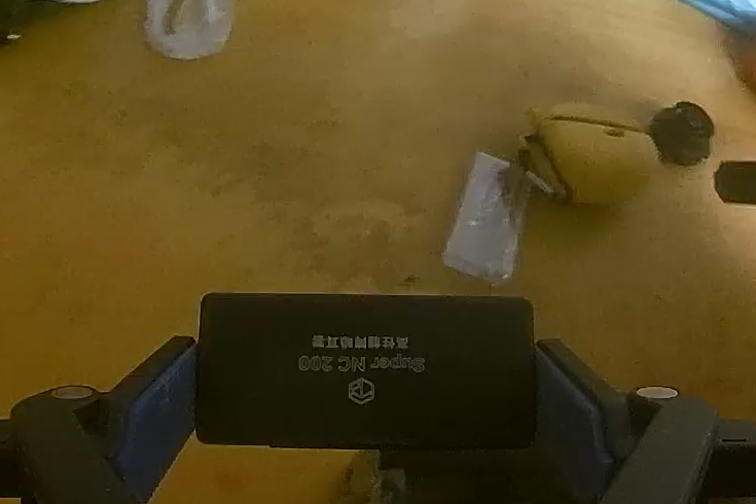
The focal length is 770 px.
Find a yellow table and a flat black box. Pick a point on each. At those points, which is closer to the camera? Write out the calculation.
Yellow table: pixel (169, 164), depth ≈ 35.4 cm
Flat black box: pixel (366, 369), depth ≈ 13.5 cm
Comparison: 13.5 < 35.4
Answer: flat black box
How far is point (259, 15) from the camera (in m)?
0.42
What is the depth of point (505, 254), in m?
0.36
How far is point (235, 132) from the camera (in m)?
0.37
